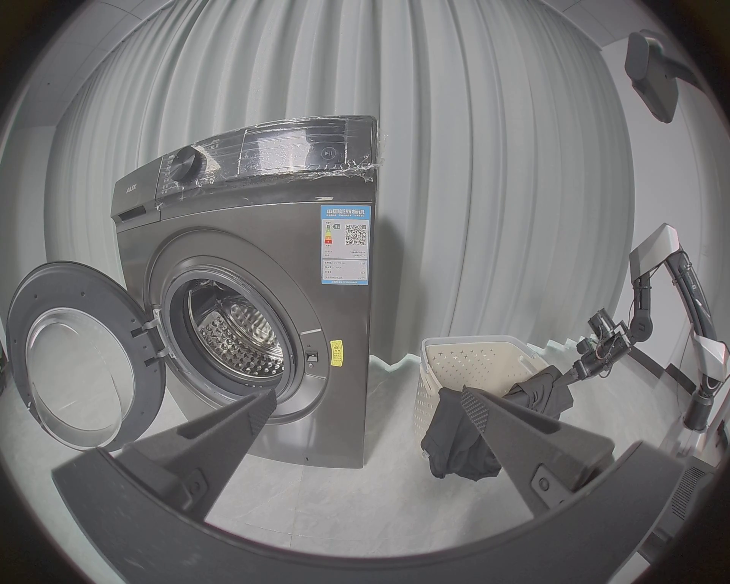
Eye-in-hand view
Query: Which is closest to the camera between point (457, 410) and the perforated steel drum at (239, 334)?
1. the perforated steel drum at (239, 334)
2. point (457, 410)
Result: 2.
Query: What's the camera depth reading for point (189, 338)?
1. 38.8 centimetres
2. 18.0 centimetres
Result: 1.
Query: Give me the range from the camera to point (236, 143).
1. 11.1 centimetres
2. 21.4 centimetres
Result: 2.
